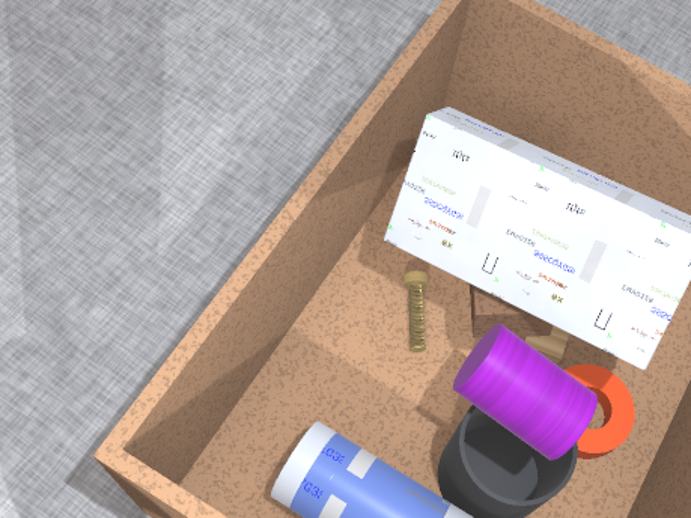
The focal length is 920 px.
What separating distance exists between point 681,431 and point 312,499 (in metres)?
0.260

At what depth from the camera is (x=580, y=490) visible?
65.2 centimetres

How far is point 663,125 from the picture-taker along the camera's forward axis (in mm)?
631

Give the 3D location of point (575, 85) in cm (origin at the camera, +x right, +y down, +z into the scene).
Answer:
(16.6, -12.5, 65.0)

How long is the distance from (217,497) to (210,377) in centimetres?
12.0

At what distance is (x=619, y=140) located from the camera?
0.671 m

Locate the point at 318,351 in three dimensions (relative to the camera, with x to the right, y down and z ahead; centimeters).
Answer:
(-2.0, 6.8, 68.7)

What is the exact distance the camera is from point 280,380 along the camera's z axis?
0.677 meters

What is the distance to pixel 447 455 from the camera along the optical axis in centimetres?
60.9

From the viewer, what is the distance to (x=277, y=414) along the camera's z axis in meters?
0.666

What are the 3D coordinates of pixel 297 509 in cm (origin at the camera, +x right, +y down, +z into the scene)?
(-3.1, 16.2, 60.5)

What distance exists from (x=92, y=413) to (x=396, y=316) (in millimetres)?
227

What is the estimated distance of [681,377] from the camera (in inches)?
27.20

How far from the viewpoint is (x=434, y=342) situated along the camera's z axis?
27.32 inches

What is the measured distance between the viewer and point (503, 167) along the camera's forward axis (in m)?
0.554
